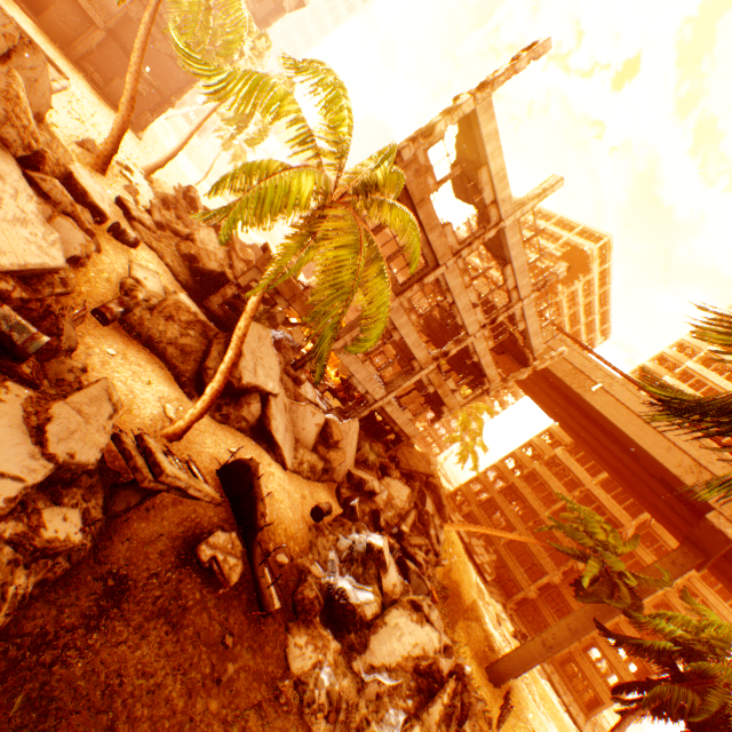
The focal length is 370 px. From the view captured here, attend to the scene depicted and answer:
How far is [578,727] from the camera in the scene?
30.7 m

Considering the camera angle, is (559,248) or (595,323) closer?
(559,248)

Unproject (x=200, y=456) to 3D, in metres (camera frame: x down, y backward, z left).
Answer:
(2.38, -9.59, 4.33)

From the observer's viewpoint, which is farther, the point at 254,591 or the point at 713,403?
the point at 254,591

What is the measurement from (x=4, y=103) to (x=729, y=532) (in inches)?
1375

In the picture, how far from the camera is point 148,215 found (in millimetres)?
15008

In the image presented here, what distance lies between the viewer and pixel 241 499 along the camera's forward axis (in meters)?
9.07

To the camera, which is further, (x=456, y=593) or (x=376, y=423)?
(x=456, y=593)

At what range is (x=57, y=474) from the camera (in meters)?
5.84

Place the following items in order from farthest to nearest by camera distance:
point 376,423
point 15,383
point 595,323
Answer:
point 595,323 > point 376,423 > point 15,383

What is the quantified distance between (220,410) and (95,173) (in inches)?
445

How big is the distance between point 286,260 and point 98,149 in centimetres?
1590

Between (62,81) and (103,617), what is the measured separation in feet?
77.3

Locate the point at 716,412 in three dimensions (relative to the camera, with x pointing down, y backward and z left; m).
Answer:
(0.49, -3.88, -3.72)

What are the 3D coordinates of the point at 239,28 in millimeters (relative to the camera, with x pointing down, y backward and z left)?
(-12618, -13664, 4718)

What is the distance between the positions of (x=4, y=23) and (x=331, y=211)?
30.5ft

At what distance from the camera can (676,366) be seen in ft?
161

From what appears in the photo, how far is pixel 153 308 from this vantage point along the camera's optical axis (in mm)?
11414

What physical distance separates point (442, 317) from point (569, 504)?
1409 cm

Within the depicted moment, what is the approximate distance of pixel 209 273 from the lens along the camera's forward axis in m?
14.8

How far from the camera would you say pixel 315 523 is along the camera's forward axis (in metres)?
12.7

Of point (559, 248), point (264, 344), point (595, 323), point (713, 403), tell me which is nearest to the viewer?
point (713, 403)

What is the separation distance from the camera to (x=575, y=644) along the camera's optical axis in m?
37.3
